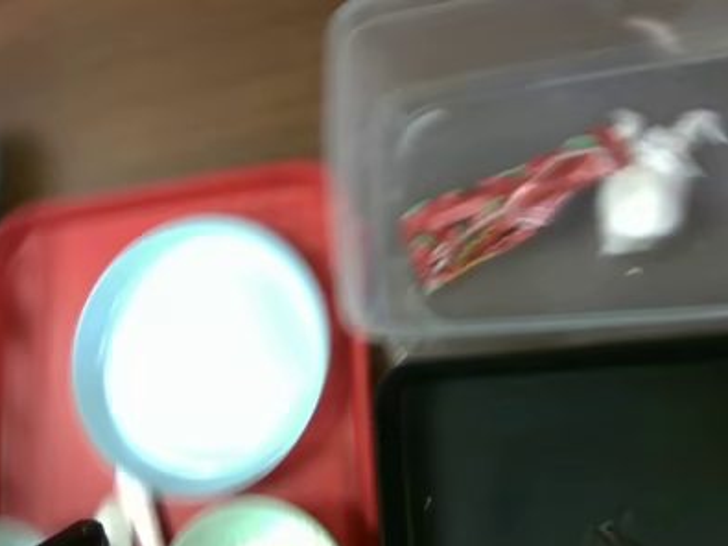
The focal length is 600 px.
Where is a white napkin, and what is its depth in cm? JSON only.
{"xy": [649, 185], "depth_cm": 32.3}
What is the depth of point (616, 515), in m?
0.336
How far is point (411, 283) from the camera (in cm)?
38.1
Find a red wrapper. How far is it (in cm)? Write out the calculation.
Pixel: (507, 194)
Edges: (410, 255), (631, 144)
Apparent size = √((631 − 410)² + (255 − 144)²) = 247 px
Actual size ≈ 13.9 cm
Distance from the camera = focal length × actual size ÷ apparent size = 600 × 13.9 ÷ 247 = 33.8 cm
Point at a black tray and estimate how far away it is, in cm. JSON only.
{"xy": [644, 460], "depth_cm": 33.7}
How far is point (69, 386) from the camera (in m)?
0.436
